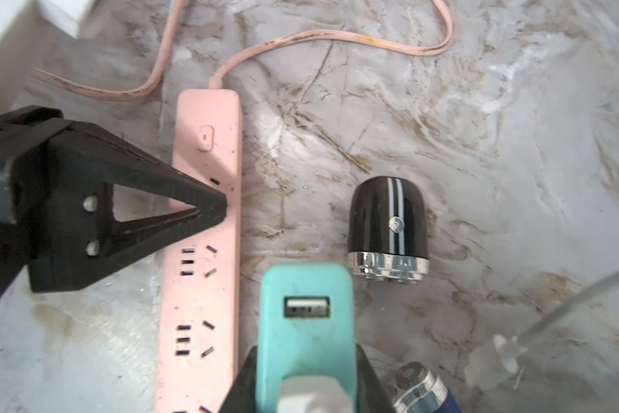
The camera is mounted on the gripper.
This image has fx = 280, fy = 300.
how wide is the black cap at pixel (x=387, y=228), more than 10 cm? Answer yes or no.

No.

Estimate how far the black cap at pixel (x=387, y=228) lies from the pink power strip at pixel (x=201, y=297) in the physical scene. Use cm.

Approx. 12.6 cm.

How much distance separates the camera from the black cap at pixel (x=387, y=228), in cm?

Approx. 19.2 cm.

